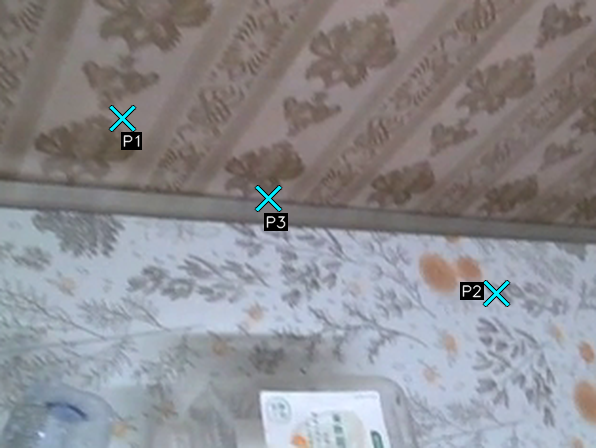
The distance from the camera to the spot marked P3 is 626 mm.
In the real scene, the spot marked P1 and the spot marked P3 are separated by 166 mm, point to point.
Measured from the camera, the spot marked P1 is 498 mm away.
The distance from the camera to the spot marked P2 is 680 mm.
